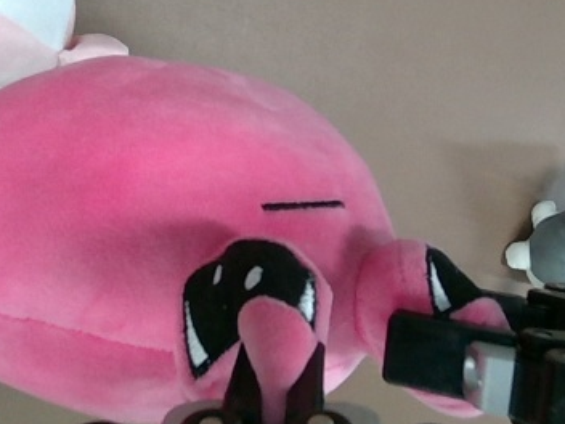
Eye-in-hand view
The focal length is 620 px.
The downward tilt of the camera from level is 55 degrees.
